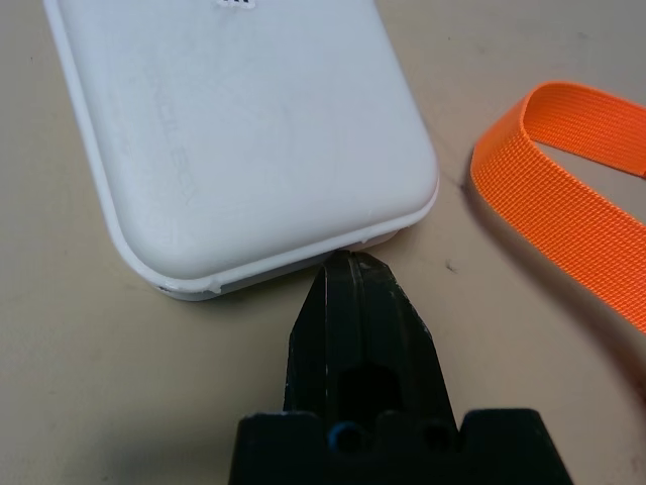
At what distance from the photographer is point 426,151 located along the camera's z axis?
0.121 m

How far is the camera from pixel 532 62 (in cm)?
17.5

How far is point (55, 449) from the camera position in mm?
98

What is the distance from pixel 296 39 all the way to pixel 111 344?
102 mm

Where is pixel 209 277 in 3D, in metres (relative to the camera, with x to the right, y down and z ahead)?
(-0.027, 0.009, 0.100)

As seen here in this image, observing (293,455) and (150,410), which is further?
(150,410)

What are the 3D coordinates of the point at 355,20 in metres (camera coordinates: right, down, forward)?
(0.012, -0.069, 0.124)

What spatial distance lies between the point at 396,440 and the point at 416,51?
15.1 cm

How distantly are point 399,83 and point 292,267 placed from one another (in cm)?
6.7

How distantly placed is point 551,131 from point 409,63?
68 millimetres

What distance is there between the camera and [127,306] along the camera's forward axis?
0.110 metres

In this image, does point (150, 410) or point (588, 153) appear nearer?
point (150, 410)

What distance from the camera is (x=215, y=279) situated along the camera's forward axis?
0.101 meters

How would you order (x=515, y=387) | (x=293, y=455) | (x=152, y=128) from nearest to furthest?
(x=293, y=455)
(x=152, y=128)
(x=515, y=387)

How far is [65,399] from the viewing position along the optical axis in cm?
10.1

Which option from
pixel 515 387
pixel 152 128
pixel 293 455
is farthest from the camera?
pixel 515 387

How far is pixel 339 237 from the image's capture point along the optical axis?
0.109m

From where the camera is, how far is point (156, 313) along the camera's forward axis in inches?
4.42

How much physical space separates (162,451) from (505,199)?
135 millimetres

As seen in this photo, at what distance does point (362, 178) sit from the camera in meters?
0.112

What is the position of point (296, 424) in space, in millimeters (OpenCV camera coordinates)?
(-3, 29, 62)

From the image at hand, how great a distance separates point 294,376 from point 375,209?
0.175 feet

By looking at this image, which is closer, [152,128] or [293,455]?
[293,455]
